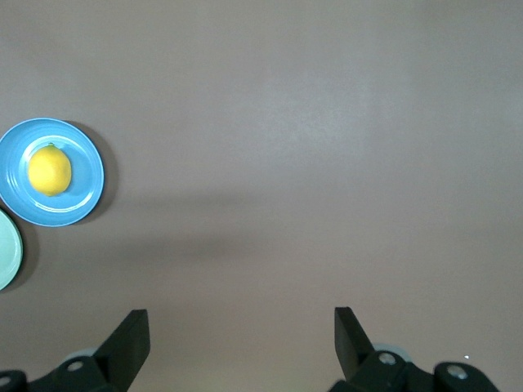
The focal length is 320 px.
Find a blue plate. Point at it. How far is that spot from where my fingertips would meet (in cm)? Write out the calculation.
Where the fingertips would meet: pixel (242, 312), depth: about 16.4 cm
Blue plate: pixel (64, 208), depth: about 59.0 cm
Forward = object depth - fingertip depth = 59.0 - 16.4 = 42.6 cm
Right of the fingertips: about -36.4 cm
Down from the fingertips: about -3.8 cm
Straight-line distance = sqrt(forward^2 + right^2 + down^2) = sqrt(42.6^2 + (-36.4)^2 + (-3.8)^2) = 56.2 cm
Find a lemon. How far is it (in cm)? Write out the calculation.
Location: (50, 165)
Edge pixels: (38, 149), (60, 192)
Size in the image = sqrt((60 - 38)^2 + (192 - 149)^2) = 48 px
Actual size: about 8.0 cm
Distance = focal length * actual size / size in the image = 320 * 8.0 / 48 = 53.3 cm
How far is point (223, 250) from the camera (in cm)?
61.6
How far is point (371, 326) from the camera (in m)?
0.642
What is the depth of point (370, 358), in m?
0.108
